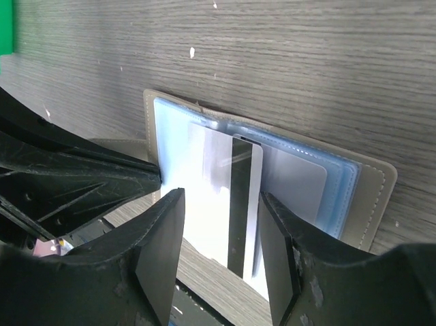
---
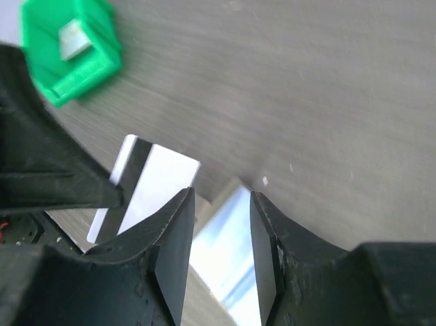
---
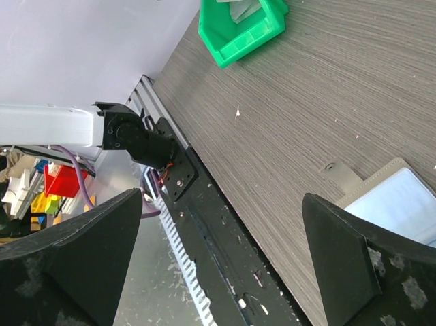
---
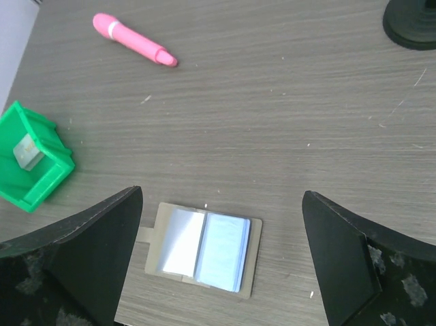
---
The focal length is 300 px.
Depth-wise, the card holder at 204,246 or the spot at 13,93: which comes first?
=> the card holder at 204,246
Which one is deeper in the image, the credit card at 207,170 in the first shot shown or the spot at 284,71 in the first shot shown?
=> the credit card at 207,170 in the first shot shown
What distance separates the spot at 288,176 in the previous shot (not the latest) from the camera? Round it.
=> 0.36 metres
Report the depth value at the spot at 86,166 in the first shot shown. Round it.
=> 0.18 metres
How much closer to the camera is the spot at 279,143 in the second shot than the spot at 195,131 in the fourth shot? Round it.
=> 0.18 metres
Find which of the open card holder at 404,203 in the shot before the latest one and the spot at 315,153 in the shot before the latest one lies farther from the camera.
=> the spot at 315,153 in the shot before the latest one
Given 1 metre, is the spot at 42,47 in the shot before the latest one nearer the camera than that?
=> yes
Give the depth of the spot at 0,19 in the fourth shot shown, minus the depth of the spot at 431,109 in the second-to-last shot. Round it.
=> 0.48 metres
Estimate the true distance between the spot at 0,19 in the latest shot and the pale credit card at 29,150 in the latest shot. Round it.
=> 0.40 metres
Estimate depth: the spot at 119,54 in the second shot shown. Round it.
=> 0.45 metres
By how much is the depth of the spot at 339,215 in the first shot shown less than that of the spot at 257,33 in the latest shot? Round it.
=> 0.36 metres
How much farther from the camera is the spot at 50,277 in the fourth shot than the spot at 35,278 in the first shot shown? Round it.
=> 0.04 metres
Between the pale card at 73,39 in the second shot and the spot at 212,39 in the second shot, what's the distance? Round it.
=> 0.26 metres
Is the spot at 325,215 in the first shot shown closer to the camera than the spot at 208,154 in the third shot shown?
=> yes
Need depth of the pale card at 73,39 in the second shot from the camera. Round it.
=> 0.49 metres
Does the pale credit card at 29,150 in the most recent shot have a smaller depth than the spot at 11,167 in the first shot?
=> no
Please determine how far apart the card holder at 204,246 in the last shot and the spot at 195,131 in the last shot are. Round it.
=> 0.19 metres
